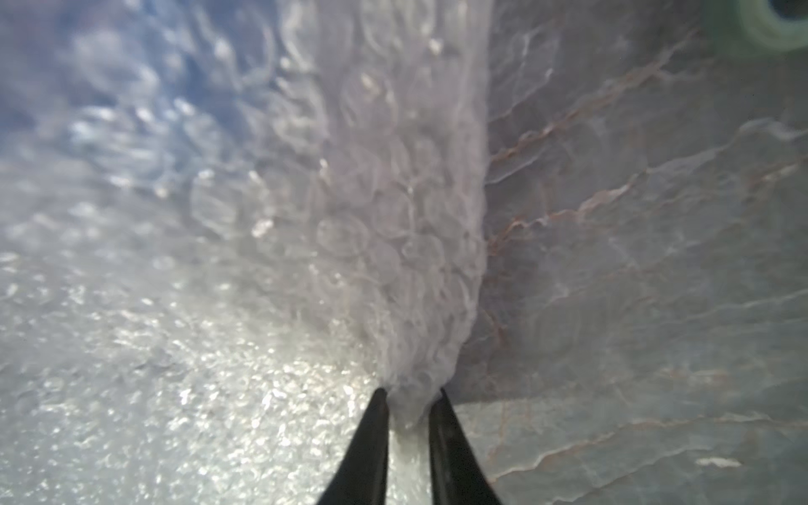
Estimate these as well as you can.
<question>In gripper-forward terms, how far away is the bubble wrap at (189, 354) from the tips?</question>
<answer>approx. 1.0 centimeters</answer>
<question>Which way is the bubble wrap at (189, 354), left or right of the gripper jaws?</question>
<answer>left</answer>
